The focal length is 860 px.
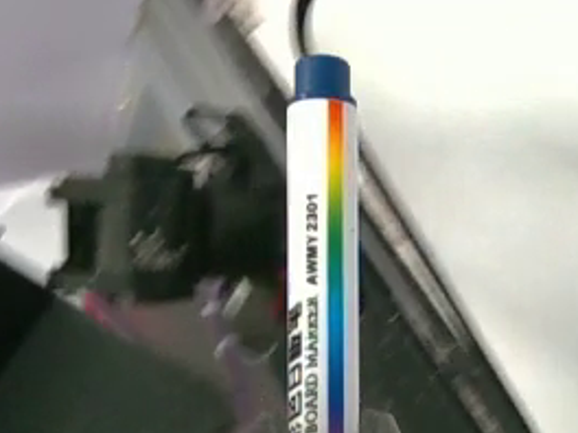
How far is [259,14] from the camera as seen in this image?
62.7cm

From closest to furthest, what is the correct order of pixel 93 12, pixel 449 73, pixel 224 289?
pixel 449 73
pixel 224 289
pixel 93 12

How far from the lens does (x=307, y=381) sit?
0.386 feet

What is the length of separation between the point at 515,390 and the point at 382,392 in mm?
238

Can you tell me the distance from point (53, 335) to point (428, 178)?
0.116 metres

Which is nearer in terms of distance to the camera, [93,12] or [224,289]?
[224,289]

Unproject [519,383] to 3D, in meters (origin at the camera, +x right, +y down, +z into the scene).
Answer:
(0.074, 0.054, 0.267)

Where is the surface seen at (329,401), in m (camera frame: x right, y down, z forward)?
(0.006, 0.025, 0.117)

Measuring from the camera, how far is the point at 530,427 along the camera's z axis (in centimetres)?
27.3

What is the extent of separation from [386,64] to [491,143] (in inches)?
1.48

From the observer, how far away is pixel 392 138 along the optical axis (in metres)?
0.256

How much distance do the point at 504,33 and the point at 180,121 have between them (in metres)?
0.530

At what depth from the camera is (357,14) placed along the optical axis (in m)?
0.244

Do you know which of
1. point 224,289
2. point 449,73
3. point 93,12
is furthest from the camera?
point 93,12

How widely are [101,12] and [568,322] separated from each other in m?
0.611

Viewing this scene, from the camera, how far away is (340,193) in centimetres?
12.3

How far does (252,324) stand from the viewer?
62.7 centimetres

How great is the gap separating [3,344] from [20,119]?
63.0 cm

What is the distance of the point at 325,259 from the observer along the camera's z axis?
12.0 cm

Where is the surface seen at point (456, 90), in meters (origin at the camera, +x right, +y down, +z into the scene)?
(0.045, -0.033, 0.232)

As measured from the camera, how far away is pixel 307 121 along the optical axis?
4.95 inches

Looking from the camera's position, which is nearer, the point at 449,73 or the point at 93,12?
the point at 449,73

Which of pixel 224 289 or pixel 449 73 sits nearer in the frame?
pixel 449 73
